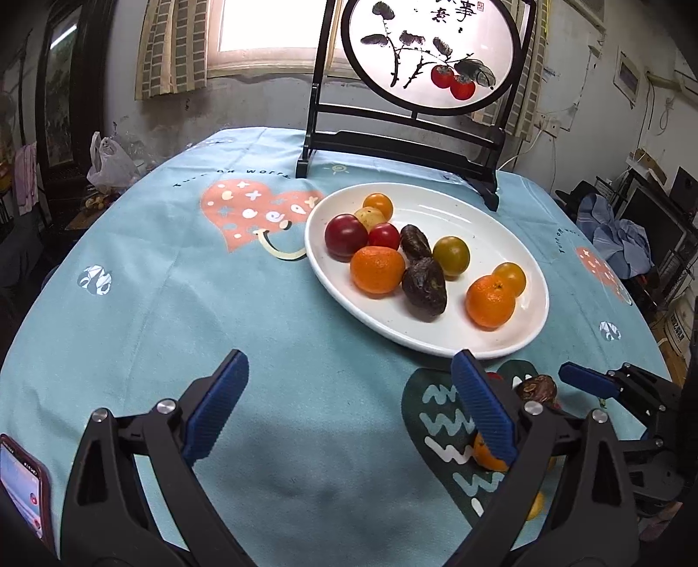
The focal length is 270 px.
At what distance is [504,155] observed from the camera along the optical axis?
0.954 metres

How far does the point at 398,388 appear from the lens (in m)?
0.170

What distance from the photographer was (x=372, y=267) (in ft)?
0.676

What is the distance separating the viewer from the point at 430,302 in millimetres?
195

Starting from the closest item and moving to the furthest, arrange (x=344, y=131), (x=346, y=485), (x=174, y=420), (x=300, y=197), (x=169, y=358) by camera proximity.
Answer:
(x=174, y=420) < (x=346, y=485) < (x=169, y=358) < (x=300, y=197) < (x=344, y=131)

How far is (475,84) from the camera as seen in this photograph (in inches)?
12.79

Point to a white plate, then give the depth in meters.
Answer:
(500, 230), 0.304 meters

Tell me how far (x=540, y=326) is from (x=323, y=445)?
19.1cm

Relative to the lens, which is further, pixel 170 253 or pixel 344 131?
pixel 344 131

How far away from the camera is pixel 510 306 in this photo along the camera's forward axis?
196 millimetres

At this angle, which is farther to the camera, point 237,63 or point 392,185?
point 237,63

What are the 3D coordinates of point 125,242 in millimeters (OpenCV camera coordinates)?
(-239, -37, 212)

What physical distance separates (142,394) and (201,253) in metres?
0.143

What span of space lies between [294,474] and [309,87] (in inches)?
43.76

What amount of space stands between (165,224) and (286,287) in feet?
0.539

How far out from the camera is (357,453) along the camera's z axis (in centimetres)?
13.5

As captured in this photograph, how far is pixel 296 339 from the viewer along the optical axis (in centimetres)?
18.6

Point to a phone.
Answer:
(23, 488)

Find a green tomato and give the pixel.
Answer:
(452, 255)

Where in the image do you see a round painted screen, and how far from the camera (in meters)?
[429, 56], 0.313 meters

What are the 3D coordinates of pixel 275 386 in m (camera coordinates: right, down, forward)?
(-0.047, 0.070, 0.158)
